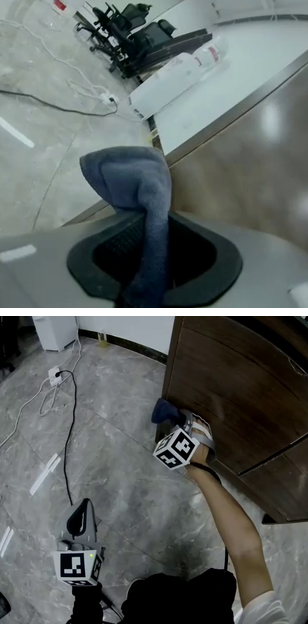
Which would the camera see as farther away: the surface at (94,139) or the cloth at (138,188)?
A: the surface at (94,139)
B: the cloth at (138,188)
A
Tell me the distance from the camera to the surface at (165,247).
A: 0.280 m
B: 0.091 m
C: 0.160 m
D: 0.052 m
B
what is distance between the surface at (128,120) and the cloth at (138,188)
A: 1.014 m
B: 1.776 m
A
